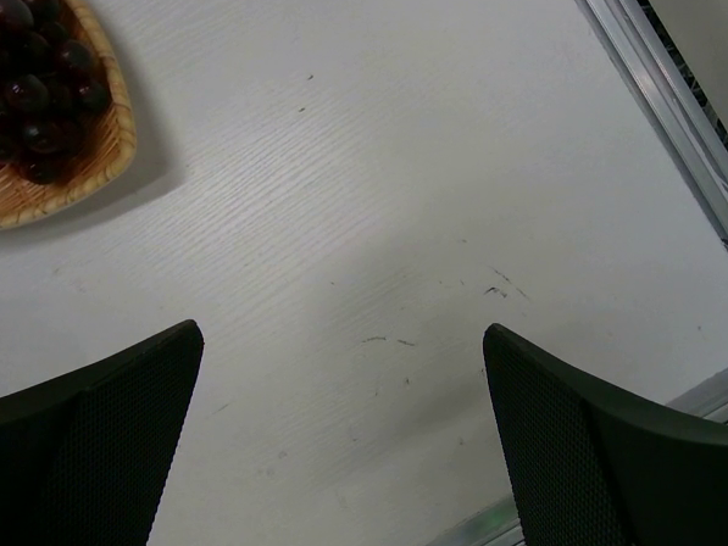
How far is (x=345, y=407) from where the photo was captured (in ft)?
1.052

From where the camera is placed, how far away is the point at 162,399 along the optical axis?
12.2 cm

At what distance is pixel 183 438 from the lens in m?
0.323

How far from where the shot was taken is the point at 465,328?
0.317 metres

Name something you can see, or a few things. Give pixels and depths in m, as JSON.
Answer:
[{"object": "metal rail", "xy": [666, 104], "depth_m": 0.313}]

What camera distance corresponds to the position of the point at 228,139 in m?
0.317

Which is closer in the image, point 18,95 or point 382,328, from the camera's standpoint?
point 18,95

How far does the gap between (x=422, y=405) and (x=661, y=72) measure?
0.270 m

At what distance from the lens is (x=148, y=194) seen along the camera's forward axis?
320mm

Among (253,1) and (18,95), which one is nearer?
(18,95)

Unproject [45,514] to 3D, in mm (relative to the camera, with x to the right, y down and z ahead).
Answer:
(-53, 40, 78)

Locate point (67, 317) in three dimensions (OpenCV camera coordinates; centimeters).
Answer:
(-20.3, 3.1, 32.3)

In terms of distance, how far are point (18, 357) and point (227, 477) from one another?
0.167 meters

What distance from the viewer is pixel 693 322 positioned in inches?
12.36

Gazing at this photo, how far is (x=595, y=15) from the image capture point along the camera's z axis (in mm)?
312

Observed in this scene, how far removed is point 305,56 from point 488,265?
0.183 meters

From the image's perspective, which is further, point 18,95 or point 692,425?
point 18,95

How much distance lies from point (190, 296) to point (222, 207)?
0.209 ft
